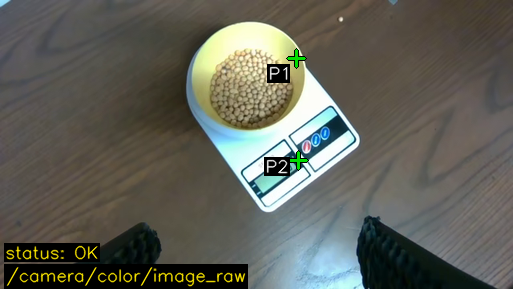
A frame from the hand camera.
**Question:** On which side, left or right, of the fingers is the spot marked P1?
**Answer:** right

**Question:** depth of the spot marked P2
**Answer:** around 0.318 meters

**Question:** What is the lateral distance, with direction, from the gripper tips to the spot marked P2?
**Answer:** right 0.049 meters

